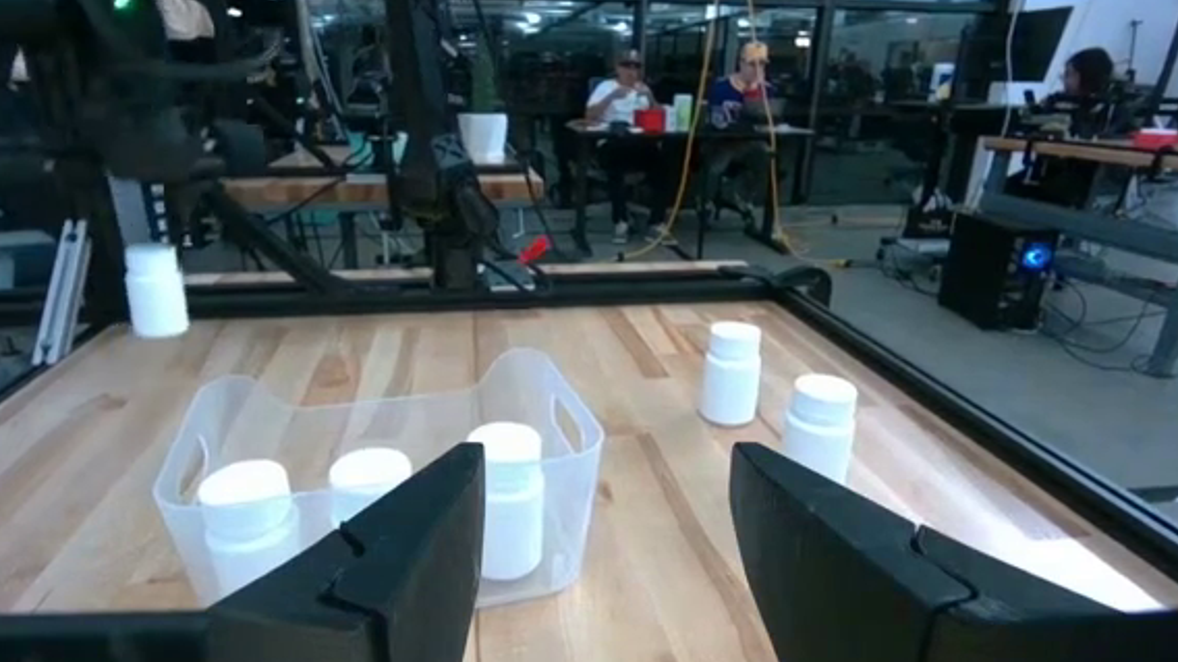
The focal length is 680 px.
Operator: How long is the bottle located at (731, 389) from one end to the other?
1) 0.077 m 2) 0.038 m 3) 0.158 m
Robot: 1
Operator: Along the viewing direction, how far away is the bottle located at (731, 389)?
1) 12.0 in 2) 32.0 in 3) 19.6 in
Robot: 3
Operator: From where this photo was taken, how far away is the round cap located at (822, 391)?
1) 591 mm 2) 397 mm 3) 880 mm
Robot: 2
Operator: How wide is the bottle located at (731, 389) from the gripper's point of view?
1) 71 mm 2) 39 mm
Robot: 2
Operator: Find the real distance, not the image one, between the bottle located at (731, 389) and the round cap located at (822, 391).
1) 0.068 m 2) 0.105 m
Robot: 2
